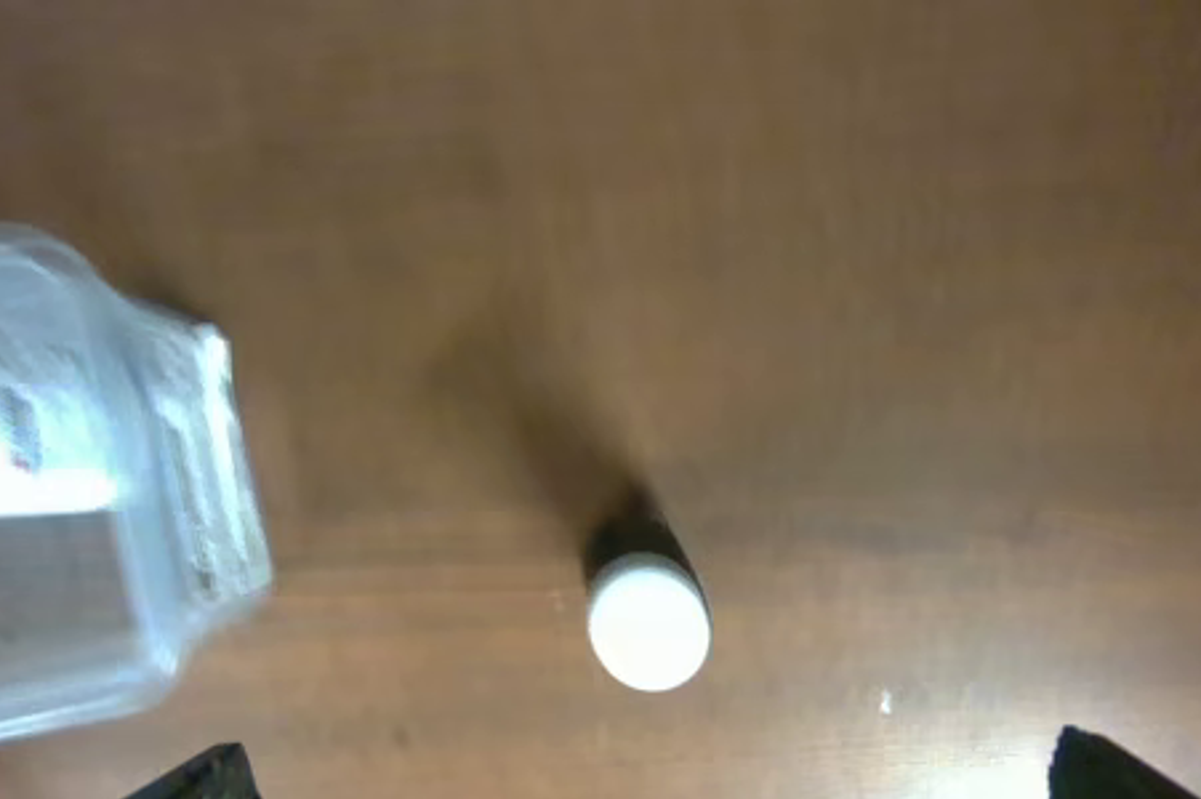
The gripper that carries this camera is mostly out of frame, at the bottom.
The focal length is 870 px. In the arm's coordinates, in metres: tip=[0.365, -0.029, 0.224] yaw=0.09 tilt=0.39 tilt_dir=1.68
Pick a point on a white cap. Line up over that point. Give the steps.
White cap: at (648, 616)
Where the gripper would land: (626, 584)
Gap right in the picture ≈ 0.005 m
Gap up in the picture ≈ -0.009 m
Picture right, in the arm's axes = (cos(yaw), sin(yaw)) = (cos(0.09), sin(0.09)) = (0.996, 0.090)
Picture up, in the arm's axes = (-sin(yaw), cos(yaw)) = (-0.090, 0.996)
Move = gap right × picture right + gap up × picture up = 0.005 × (0.996, 0.090) + (-0.009) × (-0.090, 0.996) = (0.006, -0.009) m
New position = tip + move = (0.365, -0.029) + (0.006, -0.009) = (0.371, -0.038) m
Distance to move = √(0.006² + (-0.009)²) = 0.011 m
Lined up to begin with (within 0.02 m)? 0.011 < 0.02, so yes
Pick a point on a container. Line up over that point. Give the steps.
Container: at (22, 547)
Where the gripper would land: (626, 584)
Gap right in the picture ≈ -0.236 m
Gap up in the picture ≈ -0.005 m (as if seen from straight overhead; perspective puts the point's pixel above the landing spot)
Picture right, in the arm's axes = (cos(yaw), sin(yaw)) = (cos(0.09), sin(0.09)) = (0.996, 0.090)
Picture up, in the arm's axes = (-sin(yaw), cos(yaw)) = (-0.090, 0.996)
Move = gap right × picture right + gap up × picture up = -0.236 × (0.996, 0.090) + (-0.005) × (-0.090, 0.996) = (-0.235, -0.026) m
New position = tip + move = (0.365, -0.029) + (-0.235, -0.026) = (0.130, -0.055) m
Distance to move = √((-0.235)² + (-0.026)²) = 0.236 m
Lined up to begin with (within 0.02 m)? 0.236 ≥ 0.02, so no
